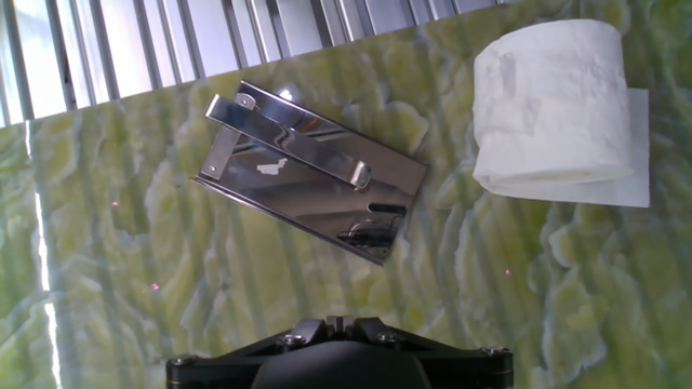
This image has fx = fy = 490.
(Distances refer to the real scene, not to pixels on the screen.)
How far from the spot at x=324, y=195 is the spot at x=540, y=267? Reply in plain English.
The distance from the spot at x=540, y=267 to the spot at x=324, y=195 is 19.4 cm.
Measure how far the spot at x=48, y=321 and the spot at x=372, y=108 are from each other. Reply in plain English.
The spot at x=48, y=321 and the spot at x=372, y=108 sit about 33.5 cm from each other.
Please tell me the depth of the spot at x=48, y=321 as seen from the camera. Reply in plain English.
The estimated depth of the spot at x=48, y=321 from the camera is 41.8 cm.
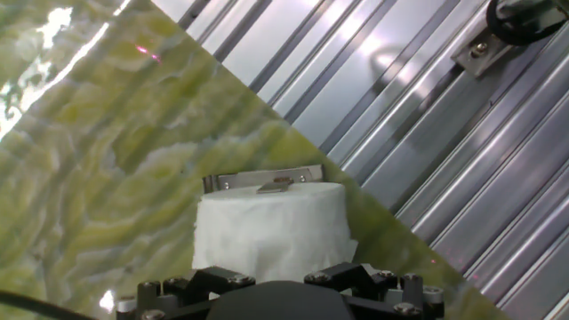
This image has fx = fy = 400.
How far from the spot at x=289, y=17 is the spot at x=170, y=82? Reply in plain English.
The distance from the spot at x=170, y=82 to the spot at x=289, y=17 is 11.4 cm.
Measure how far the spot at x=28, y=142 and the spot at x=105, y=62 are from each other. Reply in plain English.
The spot at x=28, y=142 and the spot at x=105, y=62 sit about 9.6 cm from each other.
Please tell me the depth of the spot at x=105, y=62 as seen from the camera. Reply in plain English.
The estimated depth of the spot at x=105, y=62 from the camera is 33.9 cm.
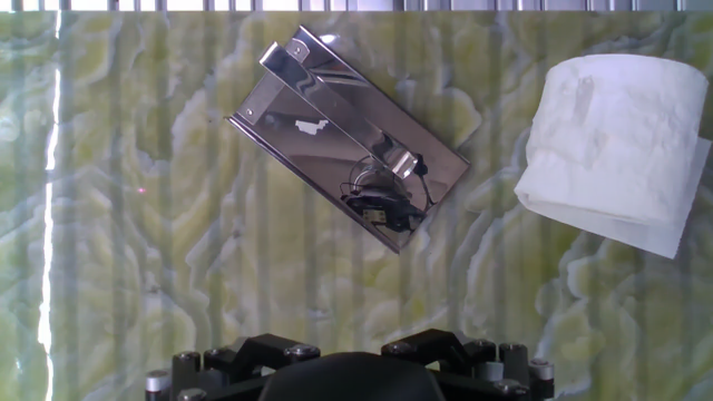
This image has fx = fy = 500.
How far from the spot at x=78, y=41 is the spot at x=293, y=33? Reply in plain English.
The distance from the spot at x=293, y=33 to the spot at x=78, y=41 is 17.9 cm.
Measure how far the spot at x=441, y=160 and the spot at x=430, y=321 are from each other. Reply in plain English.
The spot at x=441, y=160 and the spot at x=430, y=321 sit about 13.6 cm from each other.
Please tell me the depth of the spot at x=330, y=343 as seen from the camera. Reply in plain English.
The estimated depth of the spot at x=330, y=343 from the camera is 42.4 cm.
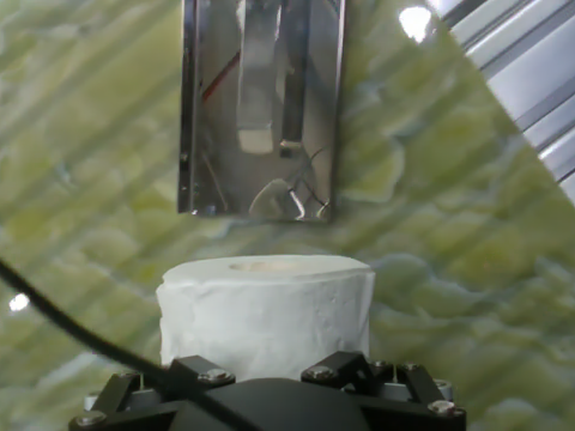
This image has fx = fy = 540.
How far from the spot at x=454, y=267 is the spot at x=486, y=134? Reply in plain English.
The distance from the spot at x=486, y=134 to the spot at x=454, y=267 is 8.6 cm.
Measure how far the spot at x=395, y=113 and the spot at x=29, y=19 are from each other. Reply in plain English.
The spot at x=395, y=113 and the spot at x=29, y=19 sit about 24.6 cm from each other.
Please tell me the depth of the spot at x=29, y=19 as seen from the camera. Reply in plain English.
The estimated depth of the spot at x=29, y=19 from the camera is 35.2 cm.
